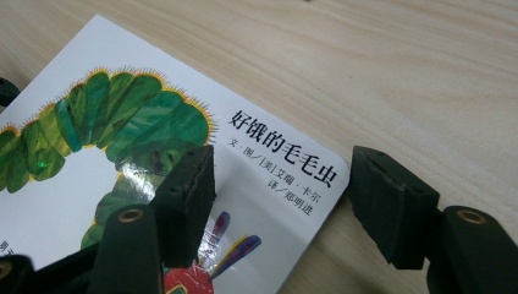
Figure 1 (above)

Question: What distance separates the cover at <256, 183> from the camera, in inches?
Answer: Roughly 4.7 inches.

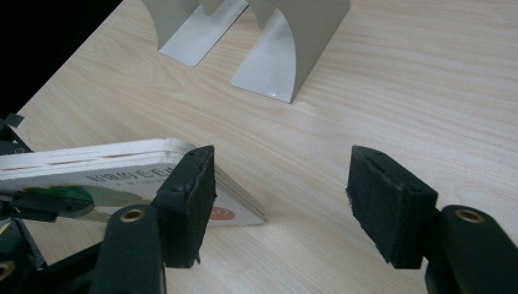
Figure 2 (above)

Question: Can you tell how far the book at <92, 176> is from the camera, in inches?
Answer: Roughly 5.3 inches.

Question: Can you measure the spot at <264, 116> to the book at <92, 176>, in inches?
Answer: Roughly 6.6 inches.

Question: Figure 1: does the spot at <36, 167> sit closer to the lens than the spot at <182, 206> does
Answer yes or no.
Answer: No.

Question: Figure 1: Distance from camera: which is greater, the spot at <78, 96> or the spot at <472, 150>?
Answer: The spot at <78, 96>.

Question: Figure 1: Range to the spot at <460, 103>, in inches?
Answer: Roughly 4.4 inches.

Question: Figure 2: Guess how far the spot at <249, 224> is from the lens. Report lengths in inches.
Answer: Roughly 8.7 inches.

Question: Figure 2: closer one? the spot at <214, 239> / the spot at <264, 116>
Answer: The spot at <214, 239>.

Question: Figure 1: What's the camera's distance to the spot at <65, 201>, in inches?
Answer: Roughly 5.1 inches.

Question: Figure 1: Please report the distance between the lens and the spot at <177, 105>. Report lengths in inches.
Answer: Roughly 5.6 inches.

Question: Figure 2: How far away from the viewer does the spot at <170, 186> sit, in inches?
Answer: Roughly 2.8 inches.

